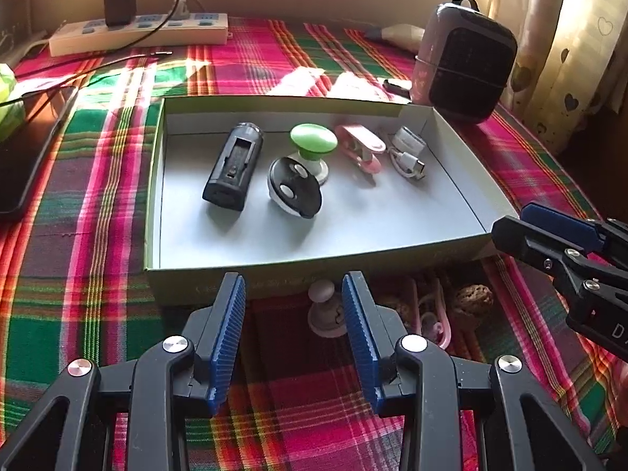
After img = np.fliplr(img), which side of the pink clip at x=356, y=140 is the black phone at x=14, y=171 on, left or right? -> right
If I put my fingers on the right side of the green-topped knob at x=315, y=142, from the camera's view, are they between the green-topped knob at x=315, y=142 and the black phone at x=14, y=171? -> no
